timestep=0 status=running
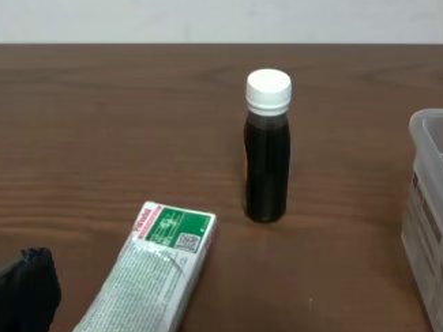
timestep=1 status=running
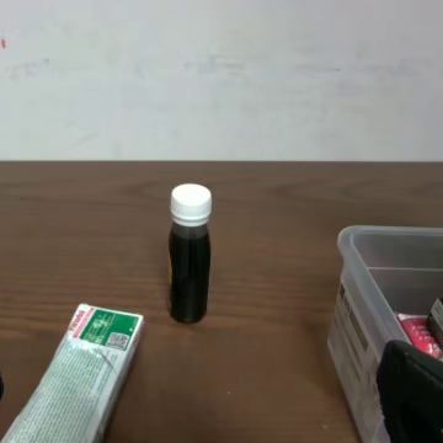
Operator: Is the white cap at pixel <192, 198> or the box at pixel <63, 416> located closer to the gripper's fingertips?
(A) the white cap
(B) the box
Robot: B
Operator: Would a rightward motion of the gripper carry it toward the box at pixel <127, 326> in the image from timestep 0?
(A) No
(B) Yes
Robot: A
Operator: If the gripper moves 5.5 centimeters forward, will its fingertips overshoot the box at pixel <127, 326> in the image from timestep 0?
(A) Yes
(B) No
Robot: B
